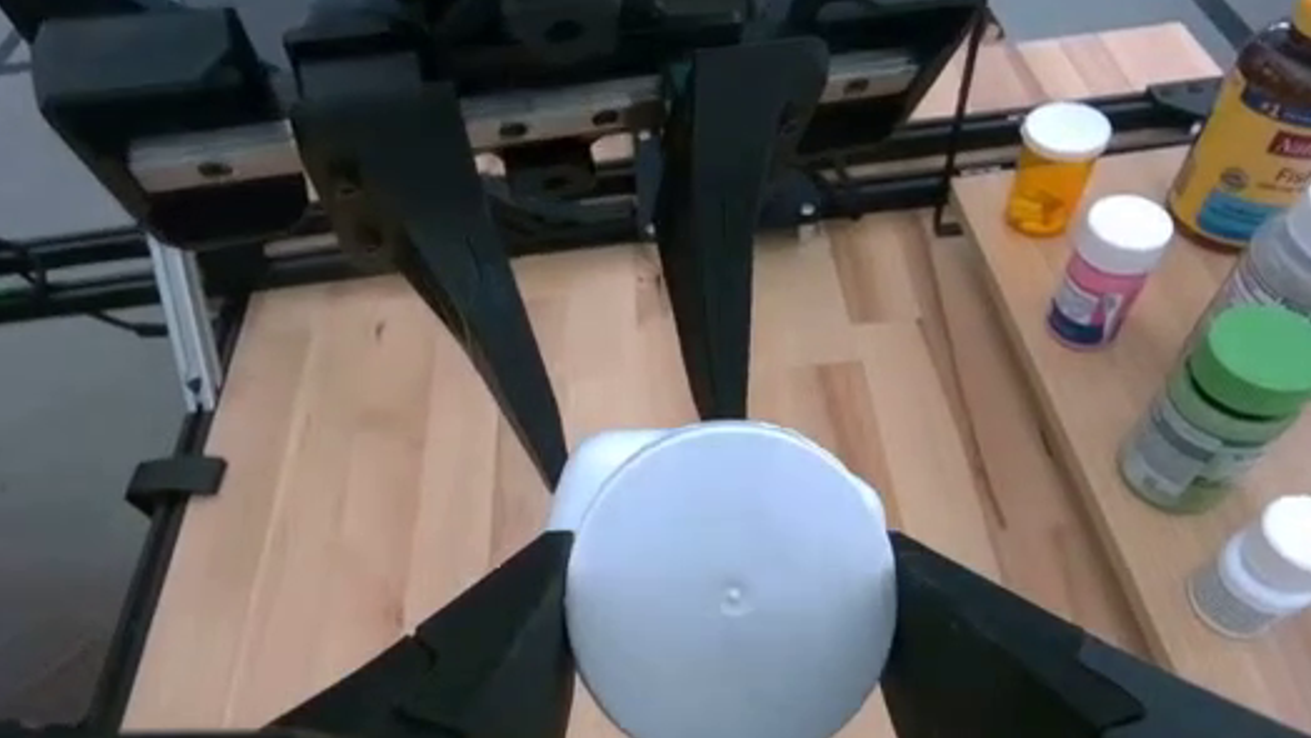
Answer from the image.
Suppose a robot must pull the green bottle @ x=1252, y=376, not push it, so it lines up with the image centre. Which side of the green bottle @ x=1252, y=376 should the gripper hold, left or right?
Left.
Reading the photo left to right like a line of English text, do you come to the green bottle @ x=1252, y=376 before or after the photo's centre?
After.
